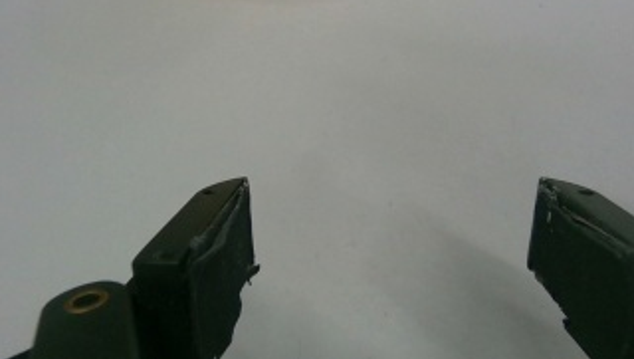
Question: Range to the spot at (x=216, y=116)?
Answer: The z-distance from the camera to the spot at (x=216, y=116) is 18.0 cm.

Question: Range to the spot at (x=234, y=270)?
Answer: The z-distance from the camera to the spot at (x=234, y=270) is 8.7 cm.

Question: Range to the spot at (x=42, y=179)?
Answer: The z-distance from the camera to the spot at (x=42, y=179) is 18.8 cm.

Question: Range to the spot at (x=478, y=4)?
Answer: The z-distance from the camera to the spot at (x=478, y=4) is 17.4 cm.

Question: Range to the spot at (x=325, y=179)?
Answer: The z-distance from the camera to the spot at (x=325, y=179) is 15.4 cm.

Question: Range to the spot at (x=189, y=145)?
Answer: The z-distance from the camera to the spot at (x=189, y=145) is 17.7 cm.

